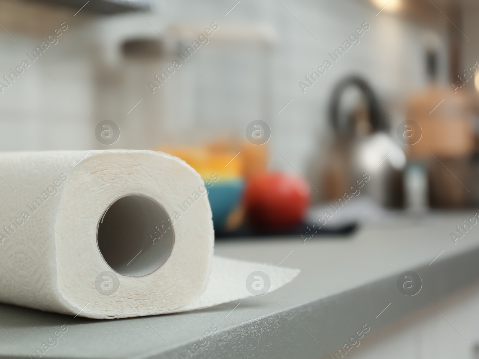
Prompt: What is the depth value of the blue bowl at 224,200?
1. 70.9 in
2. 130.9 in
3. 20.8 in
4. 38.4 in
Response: 4. 38.4 in

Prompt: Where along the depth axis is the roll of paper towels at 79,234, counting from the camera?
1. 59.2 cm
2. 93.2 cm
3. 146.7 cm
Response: 1. 59.2 cm

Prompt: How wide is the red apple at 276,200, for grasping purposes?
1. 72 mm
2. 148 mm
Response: 1. 72 mm

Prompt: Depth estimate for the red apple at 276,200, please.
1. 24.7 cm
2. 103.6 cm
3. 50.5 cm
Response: 2. 103.6 cm

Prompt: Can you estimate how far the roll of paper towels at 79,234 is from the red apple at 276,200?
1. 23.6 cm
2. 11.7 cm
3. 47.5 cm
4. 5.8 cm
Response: 3. 47.5 cm

